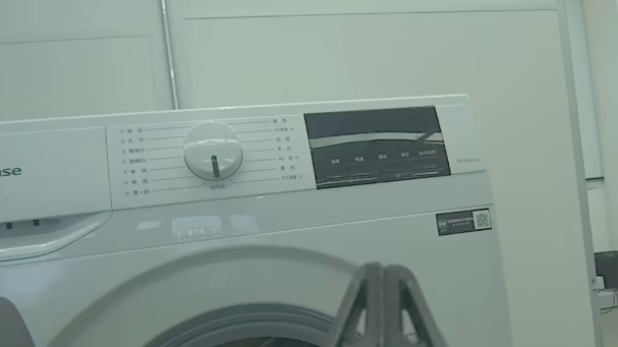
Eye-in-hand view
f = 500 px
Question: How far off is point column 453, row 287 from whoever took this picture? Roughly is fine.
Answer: 47 centimeters

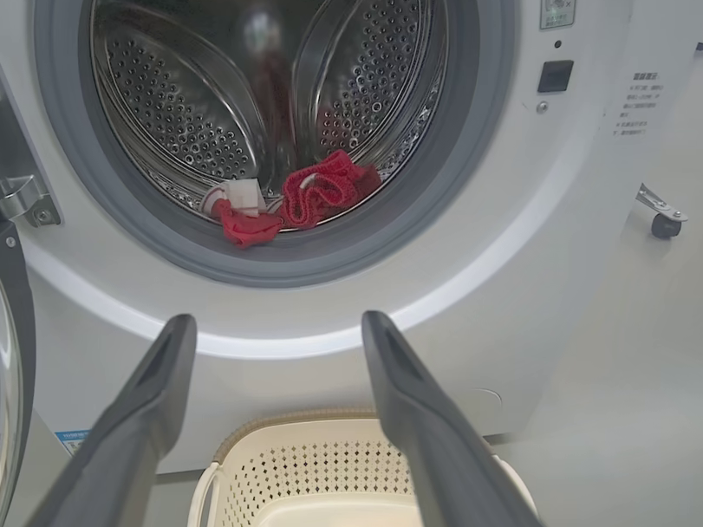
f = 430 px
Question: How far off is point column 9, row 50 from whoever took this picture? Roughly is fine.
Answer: 24 centimeters

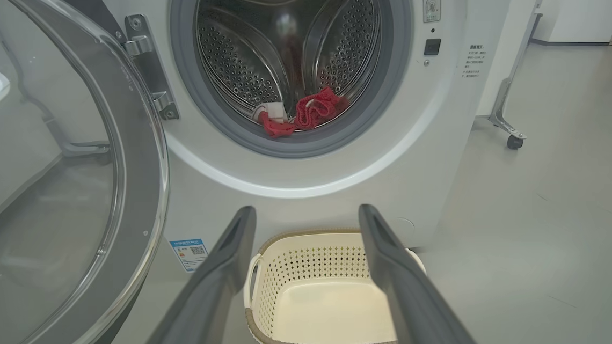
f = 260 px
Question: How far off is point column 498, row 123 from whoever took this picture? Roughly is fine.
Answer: 112 centimeters

